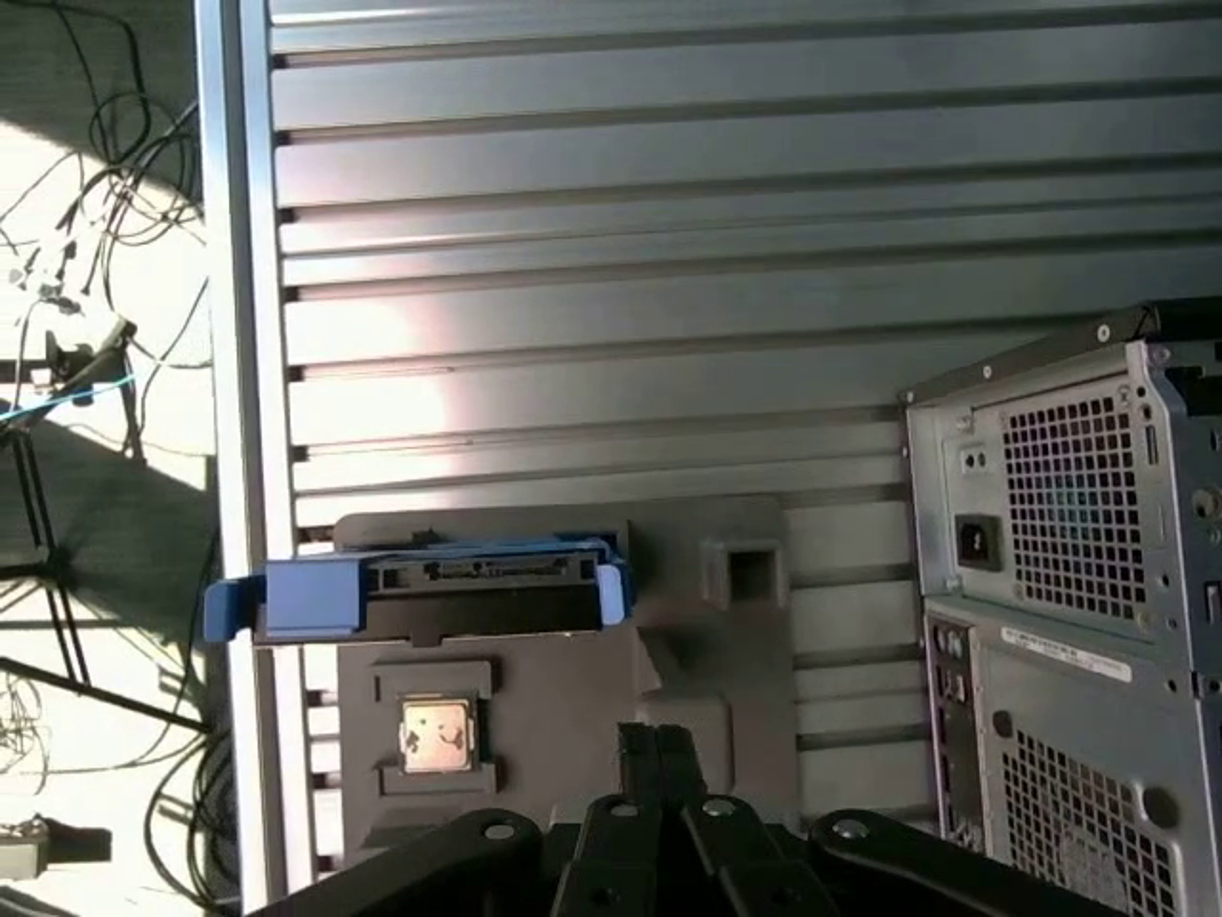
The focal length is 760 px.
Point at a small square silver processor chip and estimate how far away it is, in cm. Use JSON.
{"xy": [434, 725], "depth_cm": 34.6}
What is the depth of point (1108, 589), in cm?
25.1
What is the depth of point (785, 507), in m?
0.375
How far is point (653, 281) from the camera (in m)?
0.378
